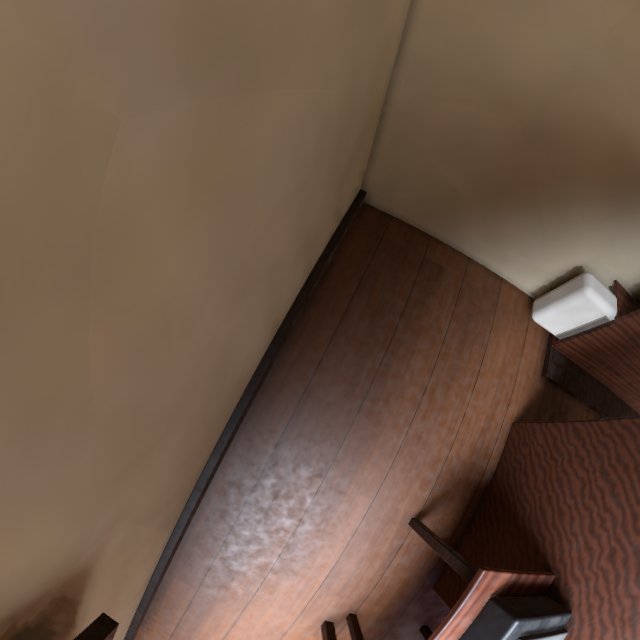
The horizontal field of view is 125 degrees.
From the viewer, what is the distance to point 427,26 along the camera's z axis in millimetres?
536

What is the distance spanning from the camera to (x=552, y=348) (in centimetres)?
128.0

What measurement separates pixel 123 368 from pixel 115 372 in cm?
1.5

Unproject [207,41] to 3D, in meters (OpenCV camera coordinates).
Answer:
(-0.104, -0.256, 0.169)

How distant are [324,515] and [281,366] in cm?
67.6

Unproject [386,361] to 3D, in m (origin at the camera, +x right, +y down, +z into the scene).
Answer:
(0.291, 0.182, 1.258)

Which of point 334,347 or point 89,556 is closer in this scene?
point 89,556

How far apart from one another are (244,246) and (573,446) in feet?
4.153

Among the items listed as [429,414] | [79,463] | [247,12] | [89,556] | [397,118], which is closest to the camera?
[247,12]

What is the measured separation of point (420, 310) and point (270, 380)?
0.757m

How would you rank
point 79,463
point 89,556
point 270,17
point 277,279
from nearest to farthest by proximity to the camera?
point 270,17
point 79,463
point 89,556
point 277,279

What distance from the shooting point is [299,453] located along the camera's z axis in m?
1.125

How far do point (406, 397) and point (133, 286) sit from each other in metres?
1.169

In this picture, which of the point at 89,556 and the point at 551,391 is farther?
the point at 551,391

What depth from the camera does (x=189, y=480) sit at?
0.863 m

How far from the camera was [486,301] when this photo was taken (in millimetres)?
1379

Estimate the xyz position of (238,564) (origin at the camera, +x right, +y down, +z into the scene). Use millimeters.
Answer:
(-361, 1083, 951)

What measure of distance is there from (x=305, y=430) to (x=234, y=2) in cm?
125.7

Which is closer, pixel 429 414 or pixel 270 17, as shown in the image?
pixel 270 17

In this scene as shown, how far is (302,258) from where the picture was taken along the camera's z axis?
0.995 meters

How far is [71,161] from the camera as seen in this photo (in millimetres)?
135

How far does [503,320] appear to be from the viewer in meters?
1.356

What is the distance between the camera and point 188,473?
81.6cm
